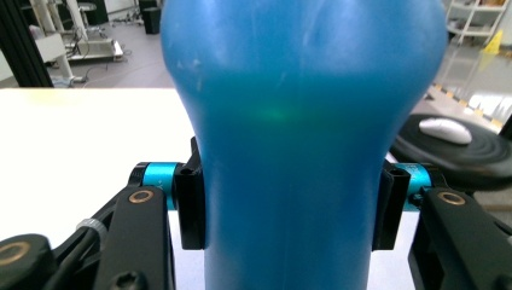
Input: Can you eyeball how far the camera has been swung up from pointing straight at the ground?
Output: 58°
